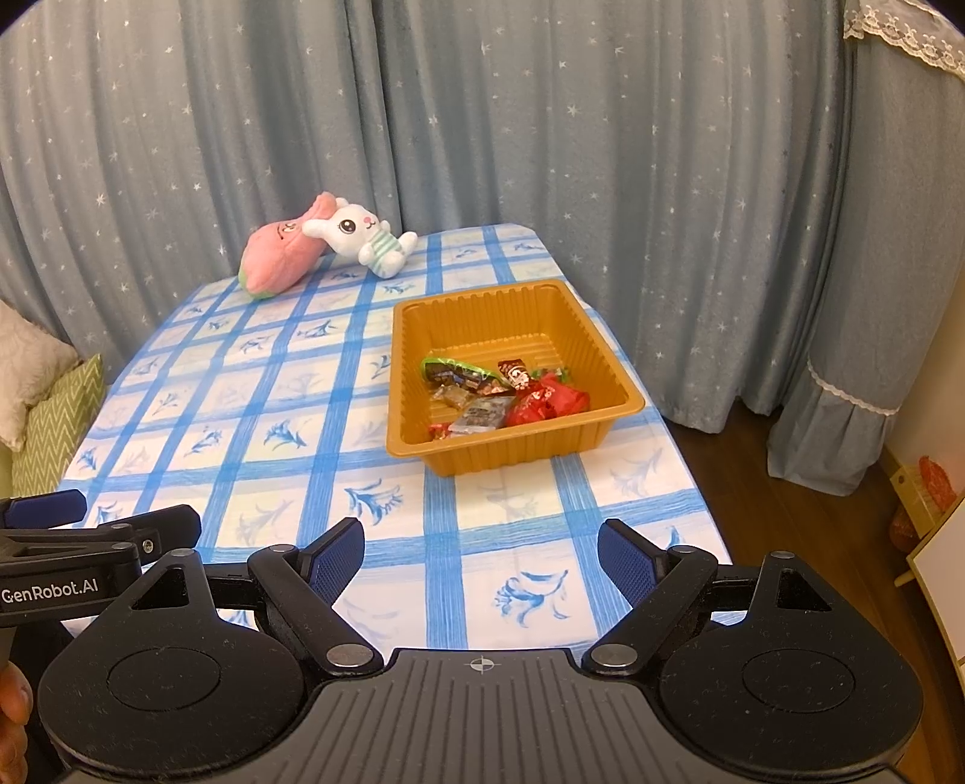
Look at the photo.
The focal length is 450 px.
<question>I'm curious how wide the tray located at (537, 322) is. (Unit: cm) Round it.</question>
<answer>Roughly 22 centimeters.</answer>
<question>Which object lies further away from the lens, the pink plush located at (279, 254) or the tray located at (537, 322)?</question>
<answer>The pink plush.</answer>
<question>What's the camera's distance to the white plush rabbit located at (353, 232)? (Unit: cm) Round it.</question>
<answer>Roughly 70 centimeters.</answer>
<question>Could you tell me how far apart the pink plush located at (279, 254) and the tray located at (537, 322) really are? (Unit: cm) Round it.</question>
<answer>Roughly 49 centimeters.</answer>
